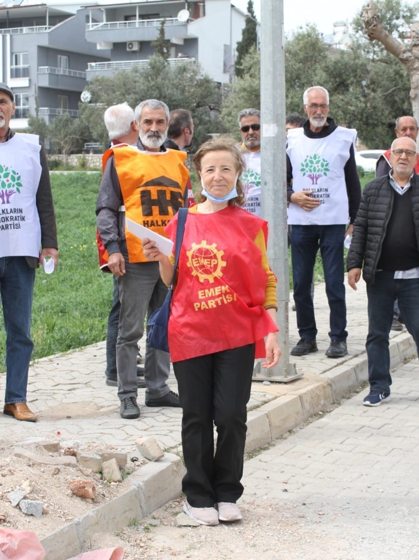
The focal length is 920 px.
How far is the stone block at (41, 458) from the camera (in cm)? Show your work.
Edges: (13, 453), (77, 463)
True size: about 34.5 cm
Size in the image = sqrt((77 - 13)^2 + (463 - 453)^2) = 65 px
Distance = focal length * true size / size in the image = 920 * 34.5 / 65 = 488.3 cm
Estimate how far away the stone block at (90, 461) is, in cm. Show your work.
Edges: (76, 458), (102, 462)
True size: about 14.2 cm
Size in the image = sqrt((102 - 76)^2 + (462 - 458)^2) = 26 px
Distance = focal length * true size / size in the image = 920 * 14.2 / 26 = 502.5 cm
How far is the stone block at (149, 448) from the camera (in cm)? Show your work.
Edges: (141, 437), (157, 460)
True size: about 16.0 cm
Size in the image = sqrt((157 - 141)^2 + (460 - 437)^2) = 28 px
Distance = focal length * true size / size in the image = 920 * 16.0 / 28 = 525.7 cm
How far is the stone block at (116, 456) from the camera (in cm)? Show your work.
Edges: (100, 456), (127, 459)
True size: about 14.9 cm
Size in the image = sqrt((127 - 100)^2 + (459 - 456)^2) = 27 px
Distance = focal length * true size / size in the image = 920 * 14.9 / 27 = 507.7 cm
